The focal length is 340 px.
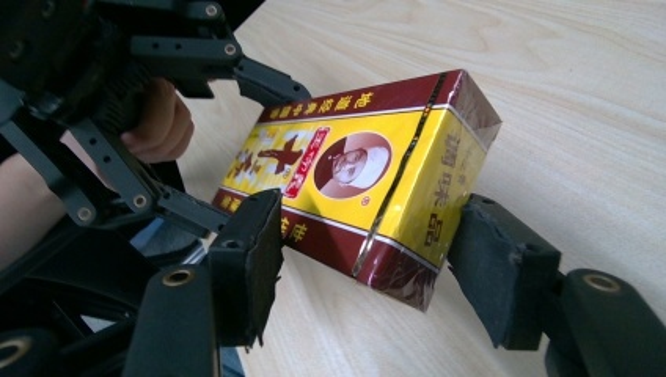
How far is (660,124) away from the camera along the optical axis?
0.143 metres

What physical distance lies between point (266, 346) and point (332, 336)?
0.041 metres

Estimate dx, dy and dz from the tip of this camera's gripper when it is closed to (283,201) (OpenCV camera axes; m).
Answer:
(-0.026, -0.002, 0.005)

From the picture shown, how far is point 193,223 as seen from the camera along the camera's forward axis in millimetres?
141

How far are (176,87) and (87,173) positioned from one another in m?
0.066

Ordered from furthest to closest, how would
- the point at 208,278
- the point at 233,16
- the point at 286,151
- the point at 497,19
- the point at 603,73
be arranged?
the point at 233,16, the point at 497,19, the point at 603,73, the point at 286,151, the point at 208,278

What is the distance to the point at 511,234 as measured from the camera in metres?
0.071

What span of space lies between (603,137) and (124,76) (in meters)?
0.218

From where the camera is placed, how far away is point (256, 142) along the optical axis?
156 mm

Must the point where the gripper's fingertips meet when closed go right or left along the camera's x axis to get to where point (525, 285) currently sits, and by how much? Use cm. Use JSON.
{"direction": "right", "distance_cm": 3.0}

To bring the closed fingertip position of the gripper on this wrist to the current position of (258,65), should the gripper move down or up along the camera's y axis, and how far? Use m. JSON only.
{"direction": "up", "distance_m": 0.062}

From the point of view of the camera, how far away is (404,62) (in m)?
0.245

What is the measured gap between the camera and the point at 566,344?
2.41 inches

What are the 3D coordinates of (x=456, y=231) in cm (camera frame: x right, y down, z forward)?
(3.2, 1.1, 8.9)

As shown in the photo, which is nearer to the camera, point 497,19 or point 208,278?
point 208,278

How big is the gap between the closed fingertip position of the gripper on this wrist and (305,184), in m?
0.019

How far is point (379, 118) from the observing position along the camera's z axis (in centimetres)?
10.2

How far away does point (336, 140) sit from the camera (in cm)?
11.2

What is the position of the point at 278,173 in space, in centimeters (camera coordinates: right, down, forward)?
(-2.0, -0.5, 12.9)

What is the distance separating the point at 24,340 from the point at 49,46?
0.132 m

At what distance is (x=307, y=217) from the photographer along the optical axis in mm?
105

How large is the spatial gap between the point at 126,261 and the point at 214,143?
203 mm

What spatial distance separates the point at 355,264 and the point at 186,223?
9.0 centimetres

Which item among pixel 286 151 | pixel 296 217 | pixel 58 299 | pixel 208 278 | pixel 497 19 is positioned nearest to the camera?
pixel 208 278

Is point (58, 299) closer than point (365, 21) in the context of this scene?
No

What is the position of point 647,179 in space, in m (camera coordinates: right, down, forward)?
(0.126, -0.003, 0.135)

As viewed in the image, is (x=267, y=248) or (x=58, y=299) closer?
(x=267, y=248)
